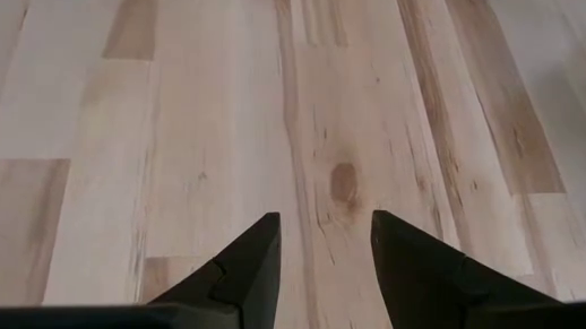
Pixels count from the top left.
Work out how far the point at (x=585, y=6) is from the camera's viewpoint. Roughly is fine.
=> 0.33m
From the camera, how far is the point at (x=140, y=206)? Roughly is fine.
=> 0.20m
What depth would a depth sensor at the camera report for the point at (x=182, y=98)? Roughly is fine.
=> 0.23m
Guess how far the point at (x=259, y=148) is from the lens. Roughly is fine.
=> 0.22m
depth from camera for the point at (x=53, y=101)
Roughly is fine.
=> 0.22m
